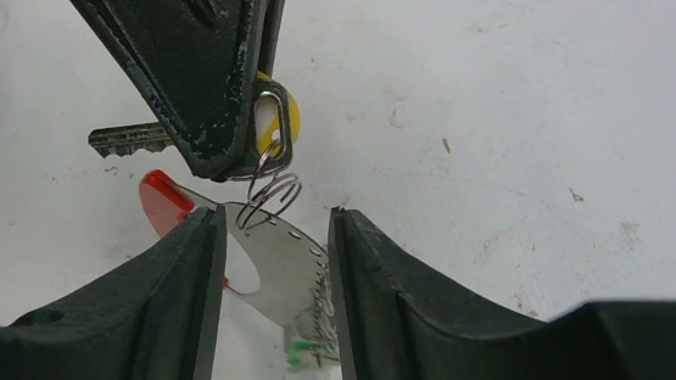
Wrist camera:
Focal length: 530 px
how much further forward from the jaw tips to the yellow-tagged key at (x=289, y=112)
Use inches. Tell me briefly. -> Approximately 0.4 inches.
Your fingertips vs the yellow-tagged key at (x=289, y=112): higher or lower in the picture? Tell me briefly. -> In the picture, the fingertips appear lower than the yellow-tagged key at (x=289, y=112).
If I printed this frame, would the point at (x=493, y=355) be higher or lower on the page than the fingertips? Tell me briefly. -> In the frame, the point at (x=493, y=355) appears lower than the fingertips.
